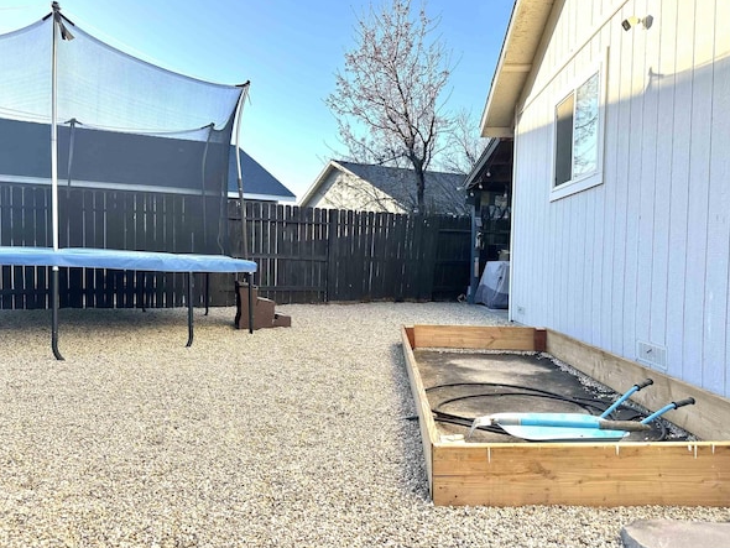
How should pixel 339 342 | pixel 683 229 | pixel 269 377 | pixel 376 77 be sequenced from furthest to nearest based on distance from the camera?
pixel 376 77 > pixel 339 342 > pixel 269 377 > pixel 683 229

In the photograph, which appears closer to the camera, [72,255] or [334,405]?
[334,405]

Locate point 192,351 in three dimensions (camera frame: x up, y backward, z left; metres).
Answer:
(-0.65, -3.93, 1.44)

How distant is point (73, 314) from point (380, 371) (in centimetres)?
440

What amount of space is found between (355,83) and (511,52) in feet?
24.5

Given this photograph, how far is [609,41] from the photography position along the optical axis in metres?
3.57

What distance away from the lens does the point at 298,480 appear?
1.69 m

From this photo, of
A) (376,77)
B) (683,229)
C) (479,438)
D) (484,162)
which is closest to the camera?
(479,438)

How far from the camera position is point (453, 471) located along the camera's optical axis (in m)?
1.54

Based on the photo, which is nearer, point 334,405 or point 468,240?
point 334,405

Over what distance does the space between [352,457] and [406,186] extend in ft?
39.7

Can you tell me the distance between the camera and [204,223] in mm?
5749

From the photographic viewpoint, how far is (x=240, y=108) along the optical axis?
210 inches

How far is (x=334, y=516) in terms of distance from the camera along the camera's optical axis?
146 cm

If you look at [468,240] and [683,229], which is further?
[468,240]

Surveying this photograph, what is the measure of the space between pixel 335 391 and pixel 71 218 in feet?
16.6

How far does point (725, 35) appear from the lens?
229cm

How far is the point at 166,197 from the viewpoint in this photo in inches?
242

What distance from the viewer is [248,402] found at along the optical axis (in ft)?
8.59

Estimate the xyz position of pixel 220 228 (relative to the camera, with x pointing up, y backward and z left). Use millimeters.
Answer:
(550, -5709, 1738)

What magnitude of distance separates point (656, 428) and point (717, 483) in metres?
0.72

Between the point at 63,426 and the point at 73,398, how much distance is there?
0.47 metres

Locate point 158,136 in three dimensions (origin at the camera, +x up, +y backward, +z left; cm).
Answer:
(165, -570, 248)
